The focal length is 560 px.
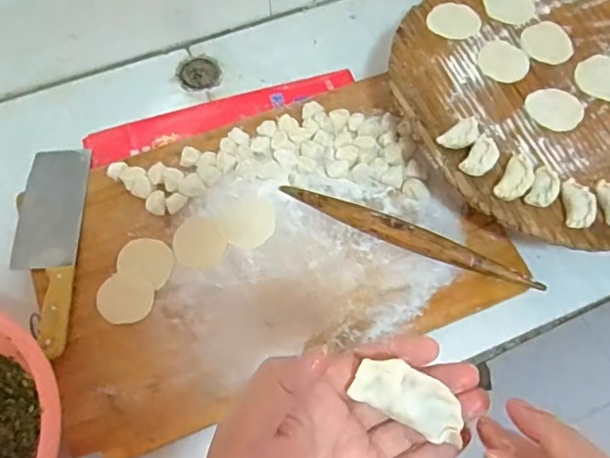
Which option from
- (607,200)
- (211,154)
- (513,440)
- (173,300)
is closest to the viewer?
(513,440)

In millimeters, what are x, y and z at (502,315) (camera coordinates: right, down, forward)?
(256, 113, 725)

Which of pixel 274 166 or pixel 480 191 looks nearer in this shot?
pixel 480 191

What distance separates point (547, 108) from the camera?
0.68 metres

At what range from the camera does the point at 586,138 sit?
2.168 ft

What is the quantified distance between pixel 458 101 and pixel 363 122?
5.47 inches

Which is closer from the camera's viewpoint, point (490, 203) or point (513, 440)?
point (513, 440)

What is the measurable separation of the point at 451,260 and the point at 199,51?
1.634 feet

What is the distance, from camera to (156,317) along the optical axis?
0.66 metres

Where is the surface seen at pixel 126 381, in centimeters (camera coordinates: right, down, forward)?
(-20.2, 17.2, 63.1)

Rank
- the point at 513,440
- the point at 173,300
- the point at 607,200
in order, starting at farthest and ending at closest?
the point at 173,300, the point at 607,200, the point at 513,440

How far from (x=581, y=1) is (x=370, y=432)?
72.7cm

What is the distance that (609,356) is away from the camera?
1387 millimetres

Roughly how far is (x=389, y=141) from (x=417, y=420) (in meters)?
0.54

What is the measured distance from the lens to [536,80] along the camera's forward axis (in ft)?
2.29

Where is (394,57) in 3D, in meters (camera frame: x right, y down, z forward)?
(0.115, -0.220, 0.716)

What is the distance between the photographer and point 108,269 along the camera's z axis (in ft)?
2.24

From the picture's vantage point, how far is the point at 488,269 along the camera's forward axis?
2.215ft

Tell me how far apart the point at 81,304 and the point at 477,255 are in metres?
0.48

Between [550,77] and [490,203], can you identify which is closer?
[490,203]

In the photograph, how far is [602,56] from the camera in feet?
2.35

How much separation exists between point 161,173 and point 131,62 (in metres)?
0.25

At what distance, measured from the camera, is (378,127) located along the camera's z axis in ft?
2.50
